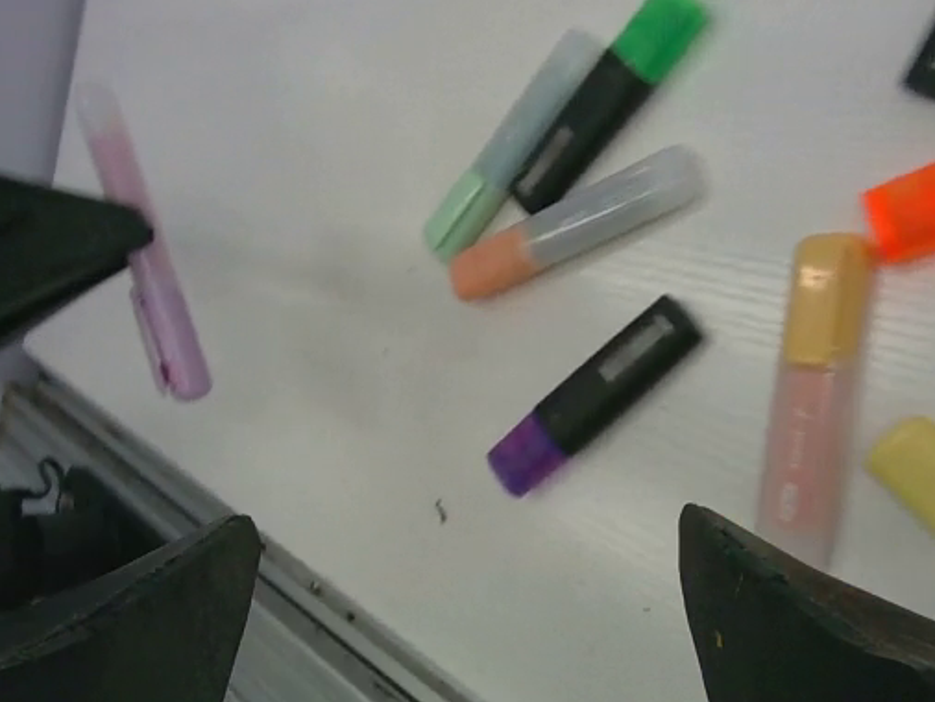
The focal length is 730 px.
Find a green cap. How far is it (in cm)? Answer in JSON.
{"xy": [669, 19], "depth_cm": 27.8}
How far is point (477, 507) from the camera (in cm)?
34.8
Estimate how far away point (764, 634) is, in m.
0.102
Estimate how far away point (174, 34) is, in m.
0.559
